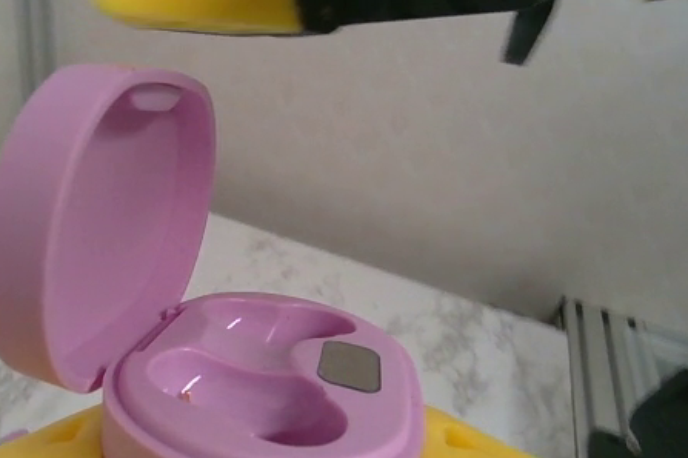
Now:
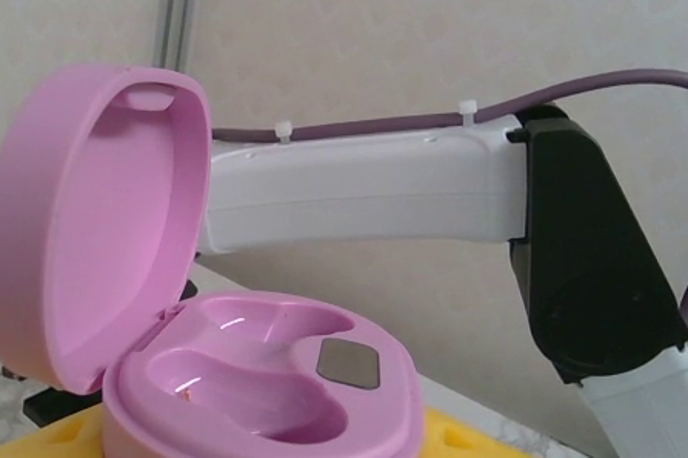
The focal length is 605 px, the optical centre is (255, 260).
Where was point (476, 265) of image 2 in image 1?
[396, 140]
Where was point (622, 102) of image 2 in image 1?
out of view
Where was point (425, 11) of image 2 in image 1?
out of view
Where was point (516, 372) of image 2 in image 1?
[445, 244]
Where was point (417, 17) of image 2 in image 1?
out of view
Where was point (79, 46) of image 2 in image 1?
out of view
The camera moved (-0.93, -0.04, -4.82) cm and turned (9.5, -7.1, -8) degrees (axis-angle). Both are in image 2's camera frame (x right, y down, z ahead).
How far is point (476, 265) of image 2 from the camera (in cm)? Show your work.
Same point in image 1: (396, 140)
Lens distortion: small
Without the rotation = (396, 140) rotated by (-9.5, 7.1, 8) degrees = (484, 265)
Disparity in x = 484 - 476 = 8 px, too small to triangulate
Depth ≈ 73.4 cm
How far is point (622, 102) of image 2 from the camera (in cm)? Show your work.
Same point in image 1: out of view, so can't triangulate
Depth ≈ 60.4 cm
